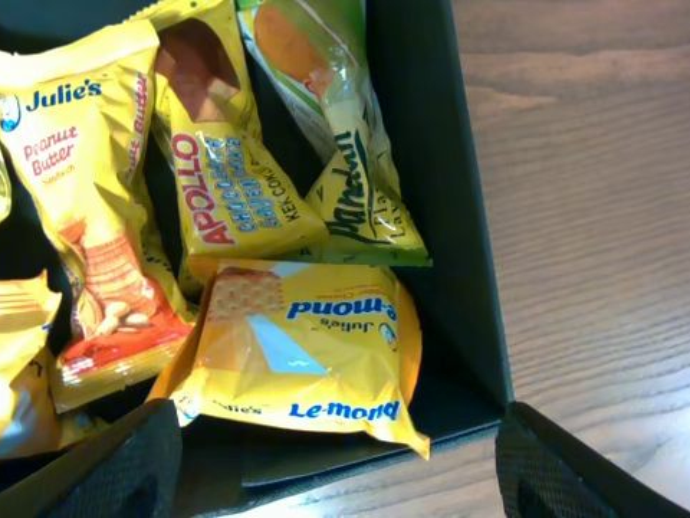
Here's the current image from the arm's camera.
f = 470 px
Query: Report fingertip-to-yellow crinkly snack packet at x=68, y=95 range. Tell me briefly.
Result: About 5.0 inches.
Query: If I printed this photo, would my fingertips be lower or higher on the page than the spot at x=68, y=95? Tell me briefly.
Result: In the photo, the fingertips appear lower than the spot at x=68, y=95.
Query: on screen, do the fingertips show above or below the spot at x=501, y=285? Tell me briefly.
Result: The fingertips appear below the spot at x=501, y=285 in the photo.
